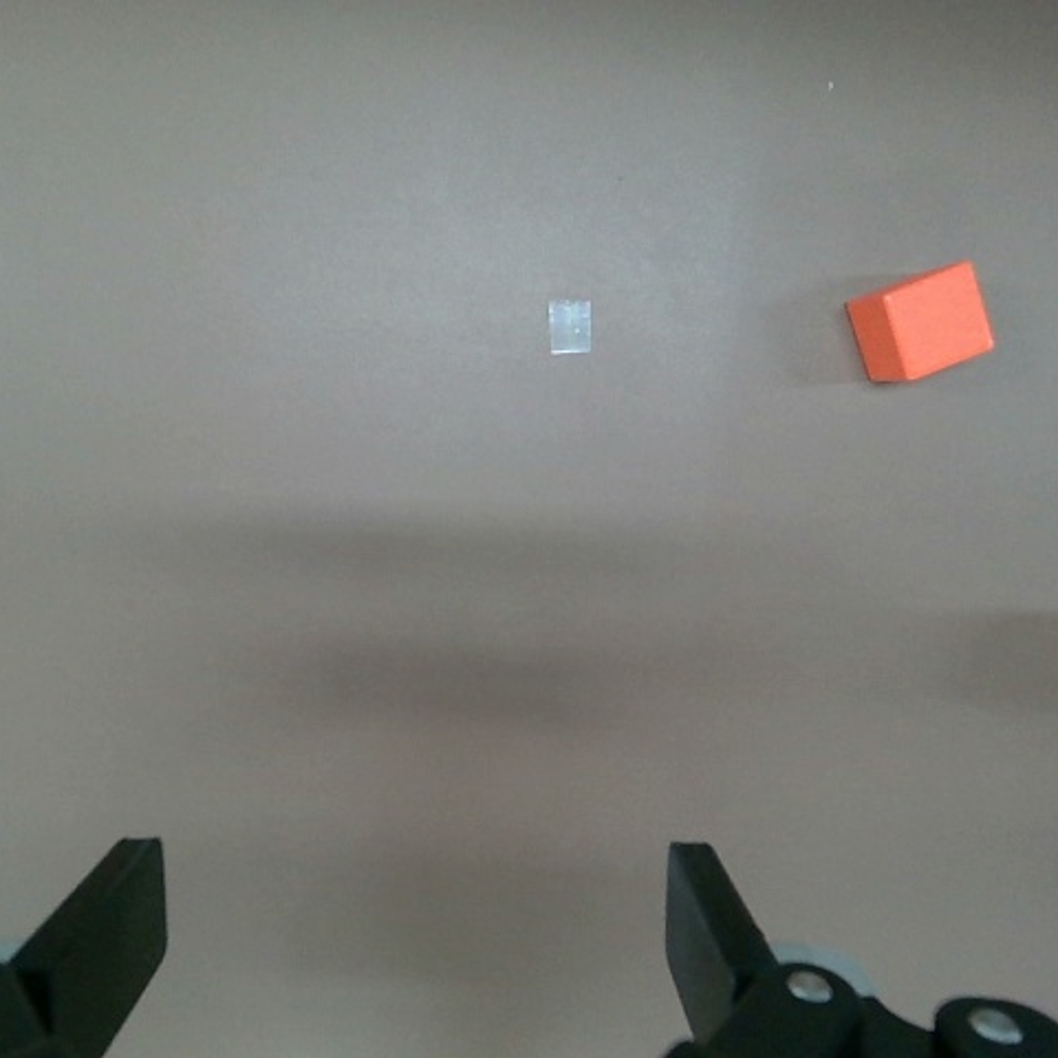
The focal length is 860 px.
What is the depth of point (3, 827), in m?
0.564
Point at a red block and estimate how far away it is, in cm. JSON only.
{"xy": [922, 325], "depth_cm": 45.3}
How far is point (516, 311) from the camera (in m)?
0.499
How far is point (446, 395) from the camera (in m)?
0.508
